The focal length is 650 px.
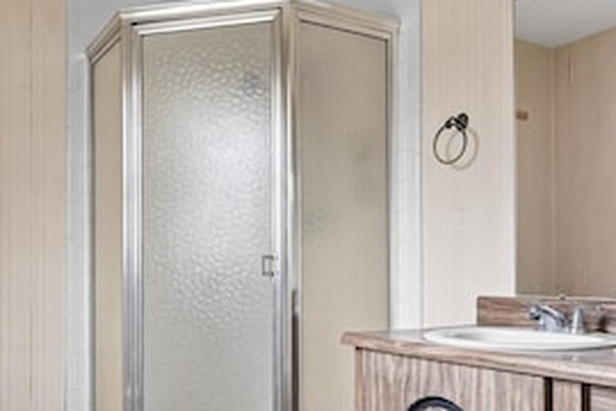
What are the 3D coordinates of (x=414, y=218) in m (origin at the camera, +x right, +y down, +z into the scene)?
(0.38, 0.06, 2.37)

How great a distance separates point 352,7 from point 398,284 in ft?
3.56

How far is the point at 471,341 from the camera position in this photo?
1.56 metres

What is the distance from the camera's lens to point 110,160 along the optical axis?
2489mm

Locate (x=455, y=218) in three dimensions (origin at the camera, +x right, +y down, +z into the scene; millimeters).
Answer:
(491, 54, 2202)

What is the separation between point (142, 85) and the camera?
7.74 feet

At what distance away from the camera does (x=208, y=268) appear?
223cm

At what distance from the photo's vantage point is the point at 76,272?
8.61 ft

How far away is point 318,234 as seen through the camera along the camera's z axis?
2251mm

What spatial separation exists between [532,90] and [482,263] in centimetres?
54

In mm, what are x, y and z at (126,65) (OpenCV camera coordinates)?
(-649, -484, 2371)

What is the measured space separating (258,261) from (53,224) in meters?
0.98

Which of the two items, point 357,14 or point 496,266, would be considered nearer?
point 496,266

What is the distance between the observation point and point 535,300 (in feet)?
6.10

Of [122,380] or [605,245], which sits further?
[122,380]

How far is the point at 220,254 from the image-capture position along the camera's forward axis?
7.31ft

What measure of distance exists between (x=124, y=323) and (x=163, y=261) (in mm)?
269

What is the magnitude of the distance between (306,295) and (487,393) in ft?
3.14

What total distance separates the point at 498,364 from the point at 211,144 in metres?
1.35

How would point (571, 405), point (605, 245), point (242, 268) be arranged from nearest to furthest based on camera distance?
point (571, 405) → point (605, 245) → point (242, 268)

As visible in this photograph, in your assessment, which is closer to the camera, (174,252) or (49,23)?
(174,252)

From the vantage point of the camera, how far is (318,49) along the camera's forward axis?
91.8 inches

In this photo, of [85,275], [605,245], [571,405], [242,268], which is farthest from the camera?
[85,275]
